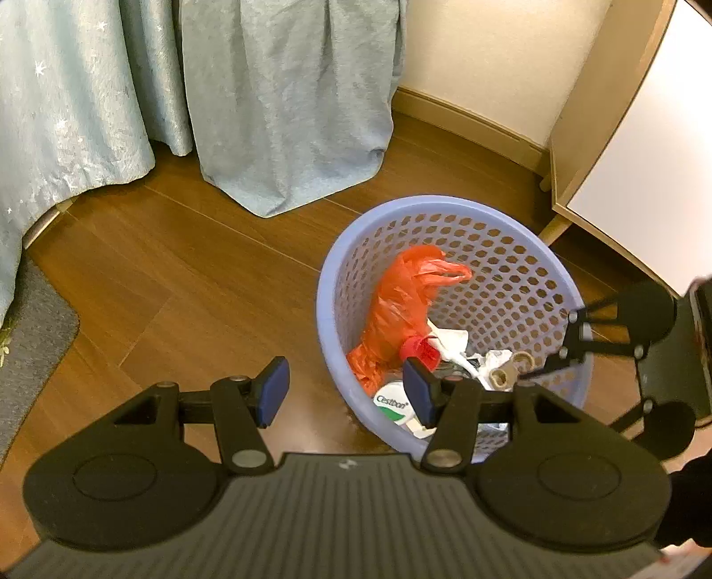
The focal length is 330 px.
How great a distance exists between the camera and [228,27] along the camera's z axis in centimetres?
28.0

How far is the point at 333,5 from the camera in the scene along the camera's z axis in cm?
28.9

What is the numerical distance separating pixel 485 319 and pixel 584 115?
41.7 centimetres

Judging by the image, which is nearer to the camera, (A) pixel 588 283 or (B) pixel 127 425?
(B) pixel 127 425

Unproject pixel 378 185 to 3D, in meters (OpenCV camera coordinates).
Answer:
(0.035, -0.186, 0.563)

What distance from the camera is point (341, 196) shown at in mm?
538

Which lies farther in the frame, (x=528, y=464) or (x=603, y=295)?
(x=603, y=295)

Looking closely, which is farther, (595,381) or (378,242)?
(595,381)

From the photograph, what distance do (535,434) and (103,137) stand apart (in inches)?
23.75

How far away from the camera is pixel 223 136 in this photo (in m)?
0.41

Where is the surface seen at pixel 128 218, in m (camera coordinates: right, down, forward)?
(-0.376, -0.123, 0.445)

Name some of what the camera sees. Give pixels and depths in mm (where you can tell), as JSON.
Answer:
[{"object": "light wooden cabinet", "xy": [623, 147], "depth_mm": 320}, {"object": "orange plastic bag", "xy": [401, 303], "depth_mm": 301}, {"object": "lilac basket", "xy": [327, 285], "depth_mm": 223}, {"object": "grey mat", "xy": [31, 339]}, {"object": "wooden floor", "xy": [187, 285], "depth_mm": 411}]

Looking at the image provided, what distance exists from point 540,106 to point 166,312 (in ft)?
2.57

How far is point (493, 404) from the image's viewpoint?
0.09 m

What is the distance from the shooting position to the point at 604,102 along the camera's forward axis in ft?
1.11

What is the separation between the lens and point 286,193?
48.5 cm

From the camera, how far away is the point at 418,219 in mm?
287

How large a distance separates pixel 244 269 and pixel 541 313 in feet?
1.21
